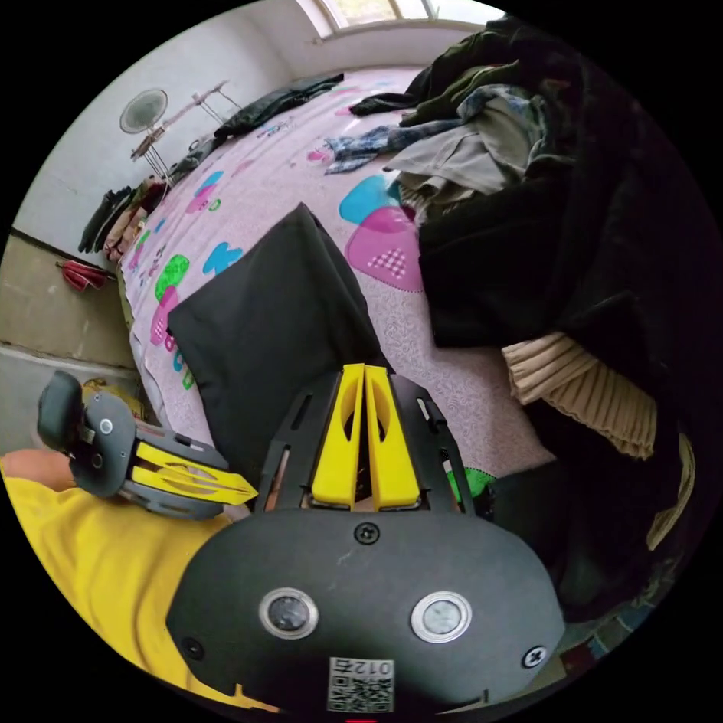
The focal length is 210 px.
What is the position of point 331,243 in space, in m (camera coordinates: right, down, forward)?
(-0.037, -0.145, 0.240)

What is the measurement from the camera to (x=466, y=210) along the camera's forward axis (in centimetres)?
17.9

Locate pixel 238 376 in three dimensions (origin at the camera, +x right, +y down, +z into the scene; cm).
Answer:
(-14.2, 1.6, 22.2)

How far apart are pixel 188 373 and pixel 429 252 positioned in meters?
0.405

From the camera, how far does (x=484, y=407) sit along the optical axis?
0.667 feet

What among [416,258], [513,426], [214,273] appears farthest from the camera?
[214,273]

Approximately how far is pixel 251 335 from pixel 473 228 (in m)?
0.269

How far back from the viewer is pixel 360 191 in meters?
0.294

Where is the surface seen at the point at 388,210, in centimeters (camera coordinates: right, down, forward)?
(4.0, -22.7, 27.4)

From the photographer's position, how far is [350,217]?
28.6 centimetres

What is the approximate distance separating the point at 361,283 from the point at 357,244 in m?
0.066

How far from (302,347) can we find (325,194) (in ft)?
0.976

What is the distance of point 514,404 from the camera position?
7.69 inches

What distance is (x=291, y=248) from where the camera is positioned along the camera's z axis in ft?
0.801

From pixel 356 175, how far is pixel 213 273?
324mm

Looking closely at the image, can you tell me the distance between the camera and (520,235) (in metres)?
0.146

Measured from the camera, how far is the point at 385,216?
273 millimetres

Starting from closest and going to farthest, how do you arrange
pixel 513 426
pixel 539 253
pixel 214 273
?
pixel 539 253
pixel 513 426
pixel 214 273

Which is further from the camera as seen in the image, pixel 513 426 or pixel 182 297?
pixel 182 297

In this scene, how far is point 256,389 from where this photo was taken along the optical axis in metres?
0.211

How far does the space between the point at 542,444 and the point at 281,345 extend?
31.1cm

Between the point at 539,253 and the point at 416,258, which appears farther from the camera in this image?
the point at 416,258

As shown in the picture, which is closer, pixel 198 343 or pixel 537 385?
pixel 537 385
